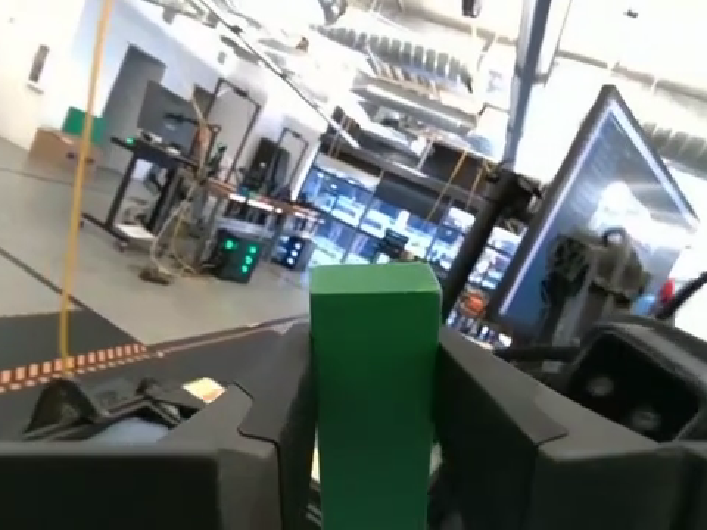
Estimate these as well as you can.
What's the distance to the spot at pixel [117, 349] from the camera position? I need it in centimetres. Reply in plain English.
Depth: 249 cm.
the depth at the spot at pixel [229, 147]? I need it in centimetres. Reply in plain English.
That's 563 cm.
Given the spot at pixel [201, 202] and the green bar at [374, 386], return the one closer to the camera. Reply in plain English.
The green bar at [374, 386].
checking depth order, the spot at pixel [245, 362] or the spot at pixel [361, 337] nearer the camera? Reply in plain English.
The spot at pixel [361, 337] is nearer the lens.
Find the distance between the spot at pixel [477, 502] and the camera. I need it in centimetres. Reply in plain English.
It's 8 cm away.
